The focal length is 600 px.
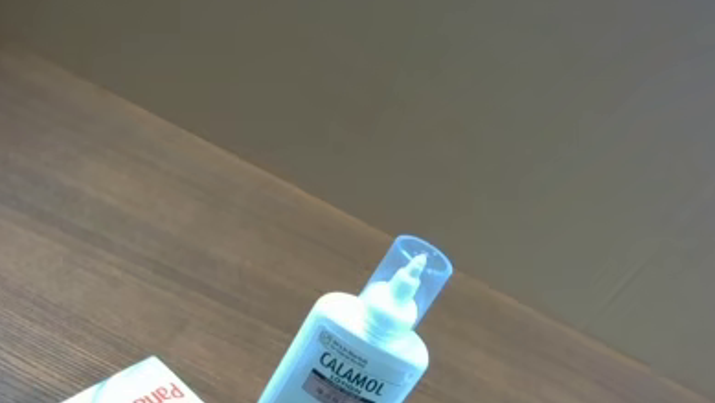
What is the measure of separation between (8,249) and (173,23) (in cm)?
31.6

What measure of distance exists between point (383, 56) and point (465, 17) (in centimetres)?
8.0

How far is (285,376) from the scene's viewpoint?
30.3cm

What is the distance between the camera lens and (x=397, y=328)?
0.915 ft

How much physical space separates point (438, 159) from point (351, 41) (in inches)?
5.56

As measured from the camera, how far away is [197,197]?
0.51m

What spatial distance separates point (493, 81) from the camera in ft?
1.87

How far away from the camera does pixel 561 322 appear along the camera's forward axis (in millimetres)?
653

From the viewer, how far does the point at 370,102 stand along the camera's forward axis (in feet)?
1.94

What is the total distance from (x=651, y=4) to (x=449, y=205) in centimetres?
24.3

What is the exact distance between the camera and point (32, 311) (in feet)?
1.02

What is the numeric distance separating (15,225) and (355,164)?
1.101 feet

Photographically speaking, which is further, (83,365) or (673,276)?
(673,276)

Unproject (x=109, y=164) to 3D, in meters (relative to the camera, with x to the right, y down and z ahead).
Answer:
(-0.210, -0.031, 0.489)

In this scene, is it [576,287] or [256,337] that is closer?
[256,337]

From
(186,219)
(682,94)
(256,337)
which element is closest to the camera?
(256,337)

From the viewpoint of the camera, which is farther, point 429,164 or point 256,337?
point 429,164

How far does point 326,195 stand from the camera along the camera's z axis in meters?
0.63

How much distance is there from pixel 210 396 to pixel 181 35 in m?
0.39

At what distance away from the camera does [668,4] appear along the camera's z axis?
53.0 centimetres

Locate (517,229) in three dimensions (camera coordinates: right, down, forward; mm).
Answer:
(160, 29, 621)

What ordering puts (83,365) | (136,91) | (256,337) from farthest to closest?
(136,91) > (256,337) > (83,365)

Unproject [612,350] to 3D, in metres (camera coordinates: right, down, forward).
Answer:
(0.271, 0.160, 0.654)
